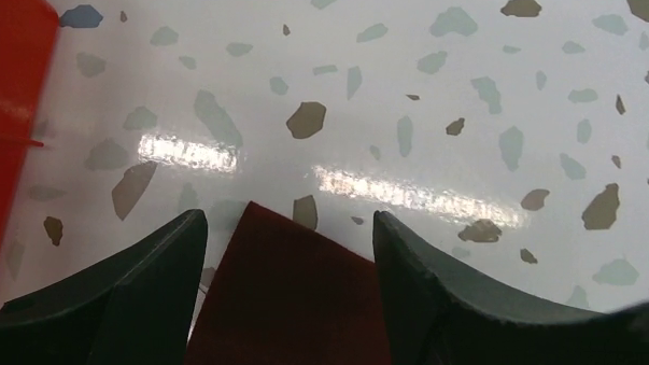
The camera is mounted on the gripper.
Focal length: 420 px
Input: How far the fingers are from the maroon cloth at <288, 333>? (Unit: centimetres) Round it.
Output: 6 cm
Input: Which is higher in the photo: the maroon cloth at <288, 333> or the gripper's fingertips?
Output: the gripper's fingertips
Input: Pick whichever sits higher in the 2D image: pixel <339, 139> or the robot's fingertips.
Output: pixel <339, 139>
